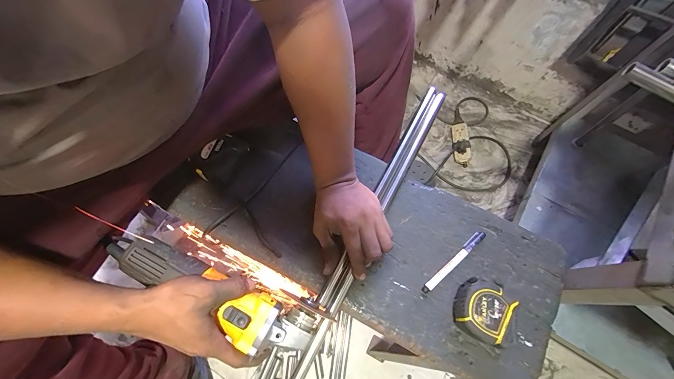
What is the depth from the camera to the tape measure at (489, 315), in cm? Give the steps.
Edges: (454, 297), (510, 321)
True span parallel to the image plane ≈ 8.6 cm
Apparent span = √((510 − 454)² + (321 − 297)²) = 61 px
Focal length ≈ 290 px
Distance from the camera = focal length × true span / apparent span = 290 × 8.6 / 61 = 40.9 cm
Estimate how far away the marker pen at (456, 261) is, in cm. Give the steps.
Edges: (483, 232), (423, 292)
True span parallel to the image plane ≈ 13.0 cm
Apparent span = √((483 − 423)² + (292 − 232)²) = 85 px
Distance from the camera = focal length × true span / apparent span = 290 × 13.0 / 85 = 44.4 cm
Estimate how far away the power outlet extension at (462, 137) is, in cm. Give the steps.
Edges: (459, 123), (464, 167)
True span parallel to the image plane ≈ 14.7 cm
Apparent span = √((464 − 459)² + (167 − 123)²) = 44 px
Distance from the camera = focal length × true span / apparent span = 290 × 14.7 / 44 = 96.9 cm
